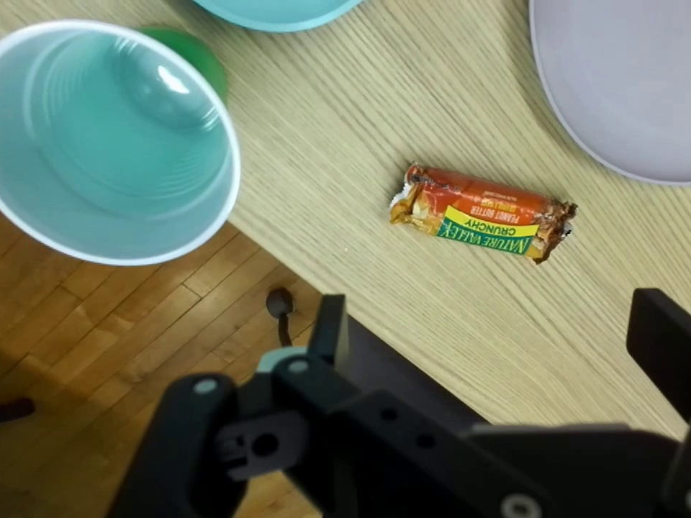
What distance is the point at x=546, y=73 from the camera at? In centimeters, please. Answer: 30.3
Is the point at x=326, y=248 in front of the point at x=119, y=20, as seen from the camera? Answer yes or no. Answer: no
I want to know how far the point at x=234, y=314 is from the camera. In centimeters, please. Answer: 129.2
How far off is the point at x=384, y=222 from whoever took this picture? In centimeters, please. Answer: 35.7
